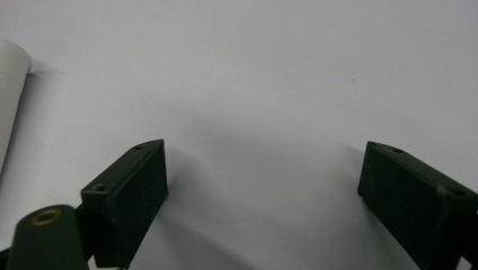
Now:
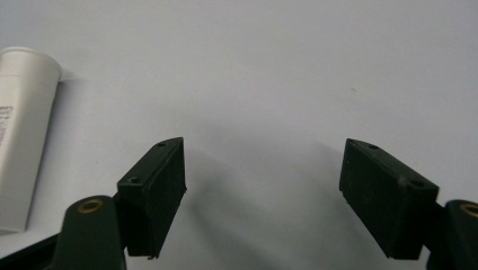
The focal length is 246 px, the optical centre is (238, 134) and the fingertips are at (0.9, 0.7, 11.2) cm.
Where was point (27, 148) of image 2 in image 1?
out of view
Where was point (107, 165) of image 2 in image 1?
[82, 165]
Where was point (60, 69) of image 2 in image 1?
[30, 59]
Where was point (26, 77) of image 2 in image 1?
out of view
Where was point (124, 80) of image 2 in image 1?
[104, 72]
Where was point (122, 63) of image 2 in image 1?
[102, 54]
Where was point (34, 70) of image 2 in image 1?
out of view
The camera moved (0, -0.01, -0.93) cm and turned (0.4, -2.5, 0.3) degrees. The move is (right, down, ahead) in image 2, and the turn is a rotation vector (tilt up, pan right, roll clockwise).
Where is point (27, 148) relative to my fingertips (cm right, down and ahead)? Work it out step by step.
Same point in image 1: out of view, so can't triangulate
Estimated depth ≈ 11.1 cm
Right of the camera = (x - centre x) × depth / focal length = (27 - 238) × 11.1 / 246 = -9.5 cm
Down from the camera = (y - centre y) × depth / focal length = (148 - 134) × 11.1 / 246 = 0.6 cm
From the fingertips = (right, down, depth) - fingertips = (-9.5, 0.6, 11.1) - (0.9, 0.7, 11.2) = (-10.4, -0.1, -0.1) cm
Would the fingertips close on that exact spot? no
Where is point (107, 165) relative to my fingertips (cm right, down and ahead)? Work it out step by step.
Same point in image 1: (82, 165)
Lens distortion: small, but the parallax is too slight for a reliable depth
Estimated depth ≈ 11.9 cm
Right of the camera = (x - centre x) × depth / focal length = (107 - 238) × 11.9 / 246 = -6.3 cm
Down from the camera = (y - centre y) × depth / focal length = (165 - 134) × 11.9 / 246 = 1.5 cm
From the fingertips = (right, down, depth) - fingertips = (-6.3, 1.5, 11.9) - (0.9, 0.7, 11.2) = (-7.2, 0.8, 0.7) cm
Would the fingertips close on that exact spot? no
